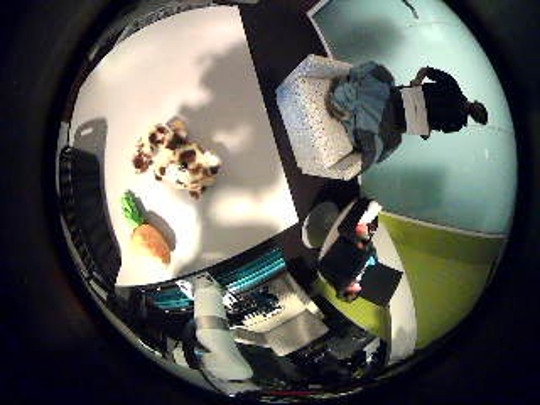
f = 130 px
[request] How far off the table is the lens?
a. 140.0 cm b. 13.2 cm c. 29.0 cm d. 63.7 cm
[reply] c
